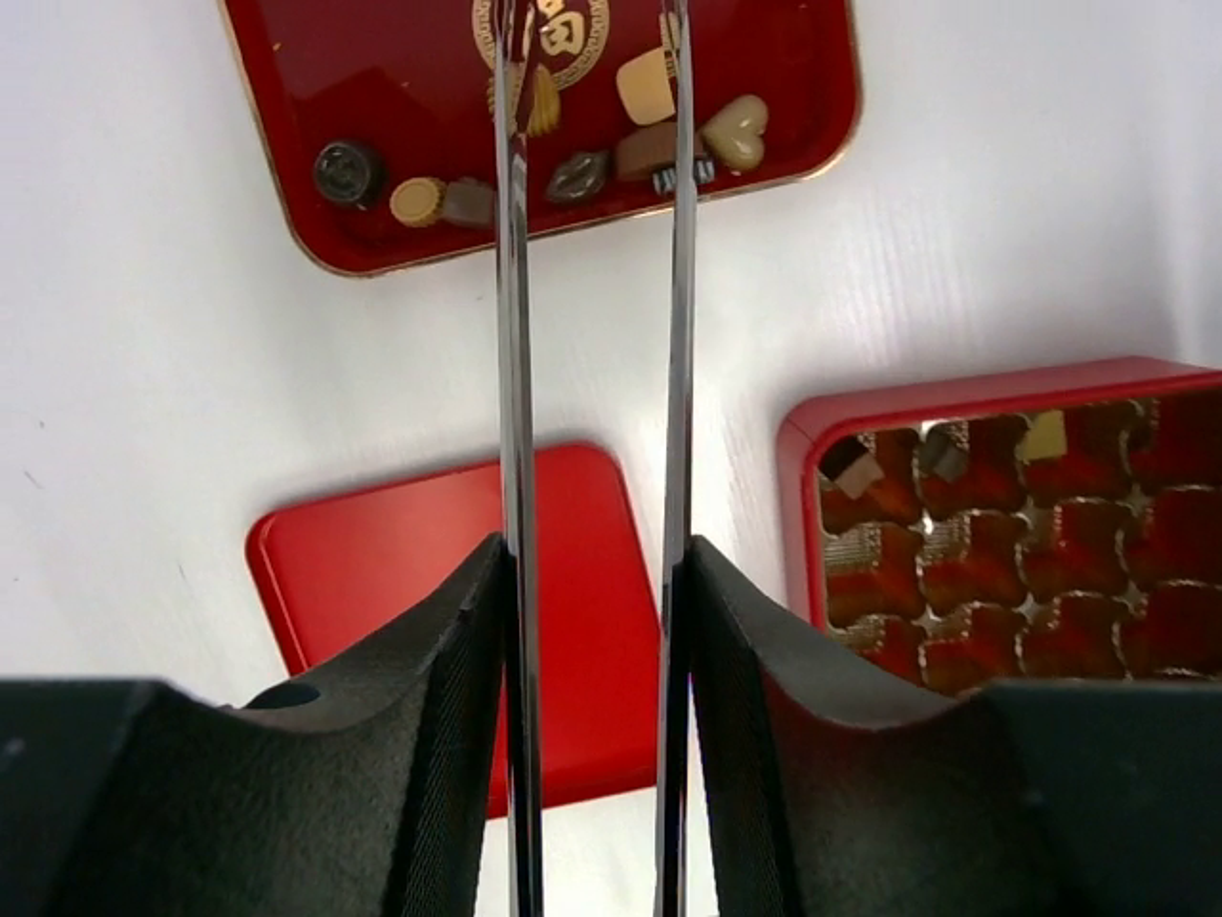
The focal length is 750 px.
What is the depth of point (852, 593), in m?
0.338
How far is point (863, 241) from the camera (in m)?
0.324
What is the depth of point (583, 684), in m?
0.376
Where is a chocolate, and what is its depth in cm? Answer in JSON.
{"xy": [644, 86], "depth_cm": 29.9}
